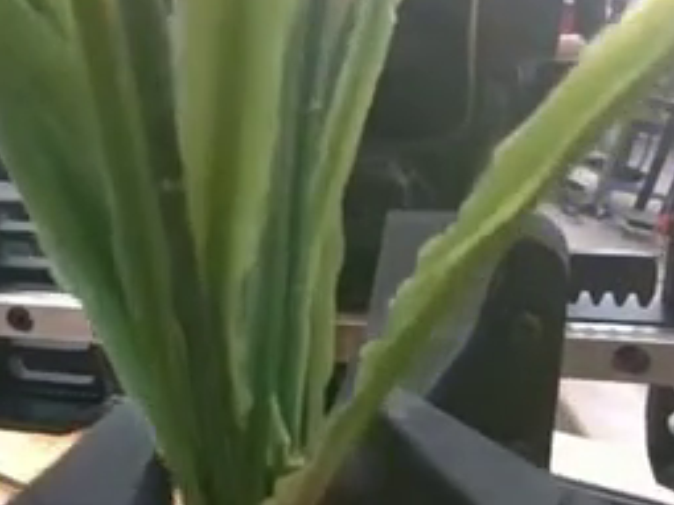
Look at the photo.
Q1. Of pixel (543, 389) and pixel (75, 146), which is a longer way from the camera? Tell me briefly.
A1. Of pixel (543, 389) and pixel (75, 146), the more remote from the camera is pixel (543, 389).

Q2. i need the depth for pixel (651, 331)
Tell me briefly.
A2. The distance between the lens and pixel (651, 331) is 6.4 inches.

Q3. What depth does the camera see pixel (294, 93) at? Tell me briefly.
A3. Relative to the camera, pixel (294, 93) sits at a depth of 3.3 inches.

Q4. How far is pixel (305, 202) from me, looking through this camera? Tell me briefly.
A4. The camera is separated from pixel (305, 202) by 3.5 inches.

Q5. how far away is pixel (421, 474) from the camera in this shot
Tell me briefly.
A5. The estimated depth of pixel (421, 474) from the camera is 3.4 inches.

